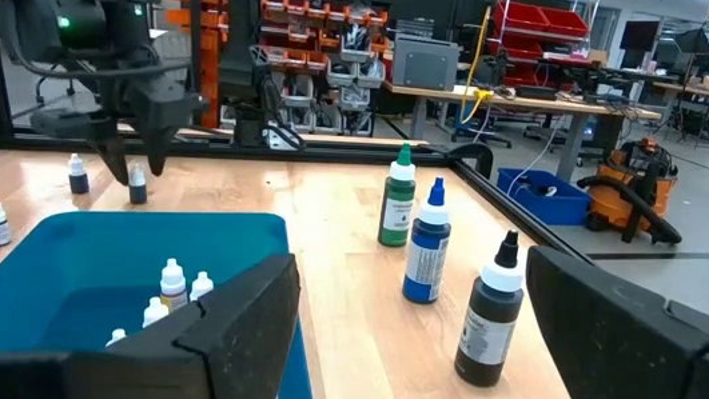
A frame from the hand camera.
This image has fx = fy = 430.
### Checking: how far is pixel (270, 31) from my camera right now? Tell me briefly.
The camera is 2.06 m from pixel (270, 31).

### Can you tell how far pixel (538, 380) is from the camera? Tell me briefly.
The camera is 0.33 m from pixel (538, 380).

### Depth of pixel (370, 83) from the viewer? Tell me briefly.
2.15 m, roughly.

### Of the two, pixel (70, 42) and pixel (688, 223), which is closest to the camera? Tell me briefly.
Going with pixel (70, 42).

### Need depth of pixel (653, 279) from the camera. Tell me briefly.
It's roughly 2.12 m from the lens.

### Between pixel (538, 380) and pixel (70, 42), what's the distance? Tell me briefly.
That's roughly 0.48 m.

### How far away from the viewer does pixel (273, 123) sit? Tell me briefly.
I'd estimate 0.76 m.

